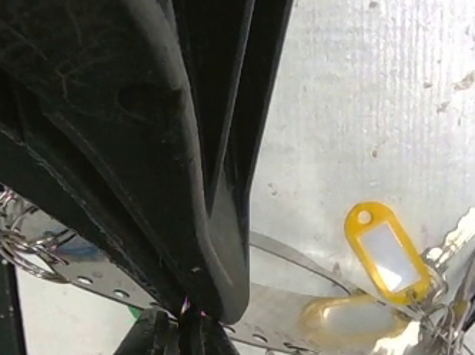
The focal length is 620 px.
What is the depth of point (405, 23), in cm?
25.1
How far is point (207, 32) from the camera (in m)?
0.107
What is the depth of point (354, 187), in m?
0.269
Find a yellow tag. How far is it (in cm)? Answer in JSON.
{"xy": [398, 273], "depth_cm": 27.5}
